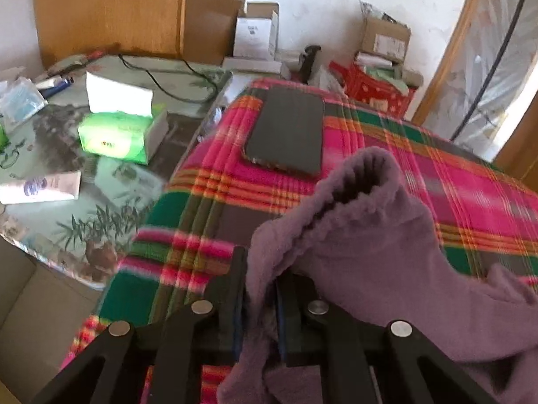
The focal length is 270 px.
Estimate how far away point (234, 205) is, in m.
0.213
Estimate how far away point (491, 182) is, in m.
0.324
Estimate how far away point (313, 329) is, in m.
0.072
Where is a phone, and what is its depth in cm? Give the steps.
Location: (287, 130)
Opposite edges: (256, 121), (323, 138)
Span in pixels = sqrt((323 - 256)**2 + (138 - 121)**2) = 69 px
Actual span ~ 7.5 cm
Distance = focal length * actual span / span in pixels = 270 * 7.5 / 69 = 29.3 cm
